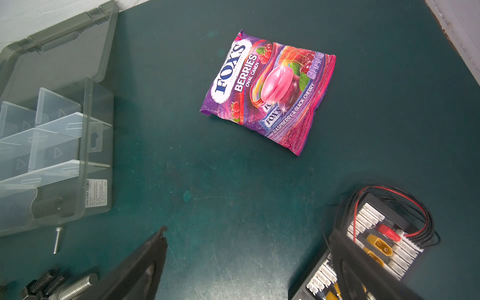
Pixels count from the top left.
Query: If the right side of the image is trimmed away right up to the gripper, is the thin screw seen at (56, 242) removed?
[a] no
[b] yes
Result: a
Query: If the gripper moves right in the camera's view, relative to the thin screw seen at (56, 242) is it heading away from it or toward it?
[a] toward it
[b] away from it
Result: b
